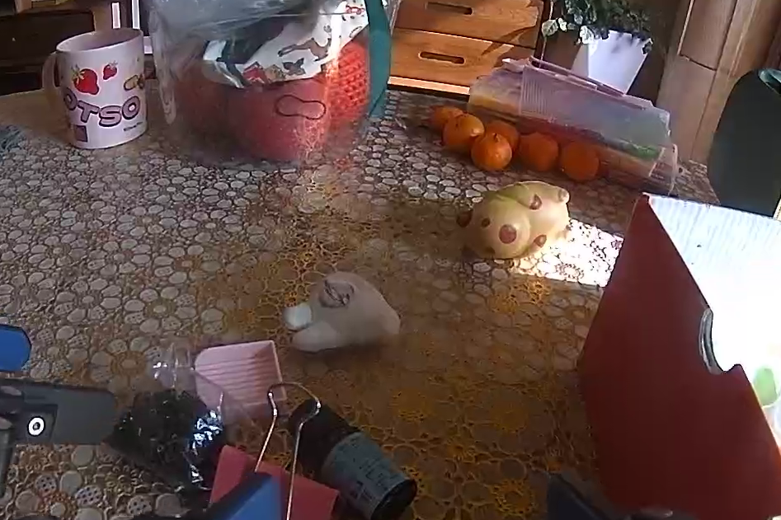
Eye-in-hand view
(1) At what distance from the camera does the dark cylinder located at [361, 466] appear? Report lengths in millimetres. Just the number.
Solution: 236
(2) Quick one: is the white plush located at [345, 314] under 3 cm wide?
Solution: Nope.
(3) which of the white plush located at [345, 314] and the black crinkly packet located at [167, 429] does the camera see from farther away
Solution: white plush
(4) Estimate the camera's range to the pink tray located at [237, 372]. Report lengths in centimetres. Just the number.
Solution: 29
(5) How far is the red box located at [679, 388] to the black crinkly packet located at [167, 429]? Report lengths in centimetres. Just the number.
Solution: 20
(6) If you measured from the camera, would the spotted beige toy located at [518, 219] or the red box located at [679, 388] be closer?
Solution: red box
